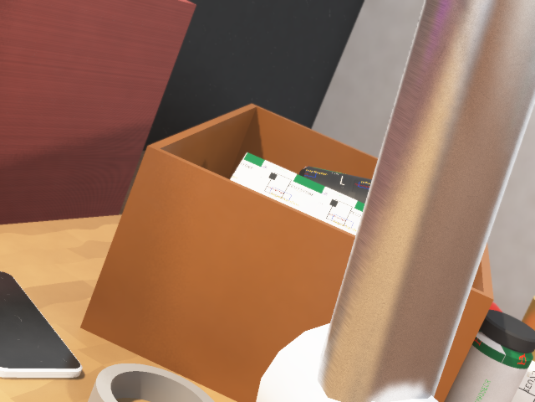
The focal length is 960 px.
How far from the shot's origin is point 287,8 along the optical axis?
4.596m

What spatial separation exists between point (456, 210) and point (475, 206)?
0.41 inches

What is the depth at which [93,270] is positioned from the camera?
94.6 cm

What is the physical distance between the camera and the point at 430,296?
0.502 meters

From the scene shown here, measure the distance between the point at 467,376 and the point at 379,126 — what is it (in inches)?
151.27

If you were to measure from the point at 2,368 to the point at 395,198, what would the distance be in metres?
0.347

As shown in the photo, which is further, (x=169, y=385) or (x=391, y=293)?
(x=169, y=385)

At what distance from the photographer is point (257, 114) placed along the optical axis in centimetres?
115.5

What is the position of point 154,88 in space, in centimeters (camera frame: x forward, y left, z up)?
(138.0, 16.3, 16.2)

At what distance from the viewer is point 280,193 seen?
89.4cm

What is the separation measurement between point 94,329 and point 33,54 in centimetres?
45.5

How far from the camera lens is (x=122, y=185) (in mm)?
1426

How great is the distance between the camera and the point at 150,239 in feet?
2.595

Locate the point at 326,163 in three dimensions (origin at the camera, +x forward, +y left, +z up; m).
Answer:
(1.149, -0.071, 0.045)

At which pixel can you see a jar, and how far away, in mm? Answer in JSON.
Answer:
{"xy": [495, 361], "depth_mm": 854}

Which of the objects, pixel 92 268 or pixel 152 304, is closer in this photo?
pixel 152 304

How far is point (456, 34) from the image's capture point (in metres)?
0.461

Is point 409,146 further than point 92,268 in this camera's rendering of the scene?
No
